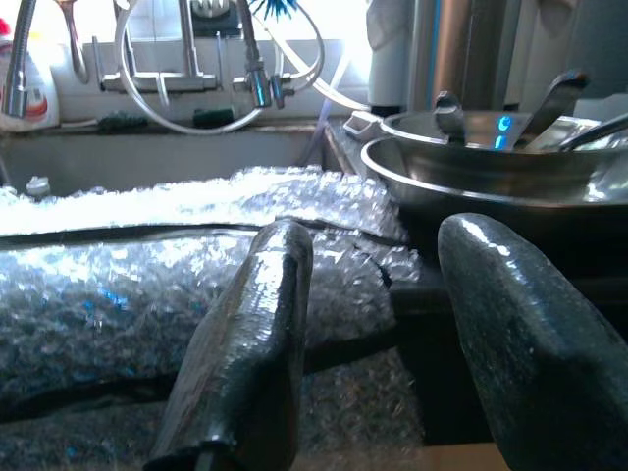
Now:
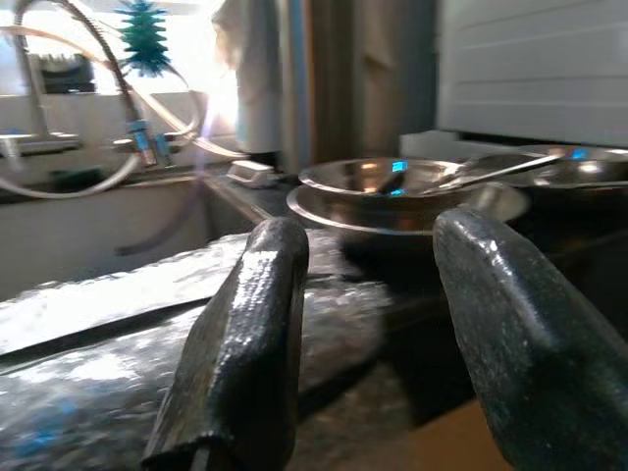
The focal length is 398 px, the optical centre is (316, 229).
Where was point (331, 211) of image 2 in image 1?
[400, 163]
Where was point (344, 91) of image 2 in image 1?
[486, 31]
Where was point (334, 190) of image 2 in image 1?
[404, 137]
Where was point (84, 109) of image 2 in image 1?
[226, 52]
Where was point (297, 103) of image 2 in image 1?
[424, 45]
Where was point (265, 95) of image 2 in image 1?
[396, 38]
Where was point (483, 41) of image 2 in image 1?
out of view
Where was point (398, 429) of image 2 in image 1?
[405, 434]
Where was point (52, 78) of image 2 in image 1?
[205, 23]
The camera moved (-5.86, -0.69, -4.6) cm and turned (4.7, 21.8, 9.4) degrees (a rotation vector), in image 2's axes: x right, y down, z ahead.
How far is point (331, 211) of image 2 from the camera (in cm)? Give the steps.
Same point in image 1: (400, 163)
Lens distortion: small
Corrected for the turn = (400, 163) rotated by (-4.7, -21.8, -9.4) degrees = (238, 196)
Parallax in x = 238 − 331 = -93 px
Pixels from centre = 238 − 316 = -78 px
Depth = (focal length × move right − pixels from centre × move ahead) ÷ parallax = (398 × (-5.86) − (-78) × (-4.6)) ÷ (-93) = (-2332.28 − 358.8) ÷ (-93) = -2691.08 ÷ (-93) = 28.9 cm
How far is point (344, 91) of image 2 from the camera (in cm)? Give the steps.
Same point in image 1: (486, 31)
Lens distortion: small
Corrected for the turn = (486, 31) rotated by (-4.7, -21.8, -9.4) degrees = (295, 71)
Parallax in x = 295 − 344 = -49 px
Pixels from centre = 295 − 316 = -21 px
Depth = (focal length × move right − pixels from centre × move ahead) ÷ parallax = (398 × (-5.86) − (-21) × (-4.6)) ÷ (-49) = (-2332.28 − 96.6) ÷ (-49) = -2428.88 ÷ (-49) = 49.6 cm
